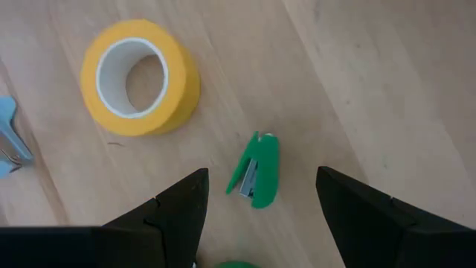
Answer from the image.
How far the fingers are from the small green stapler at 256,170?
2.0 centimeters
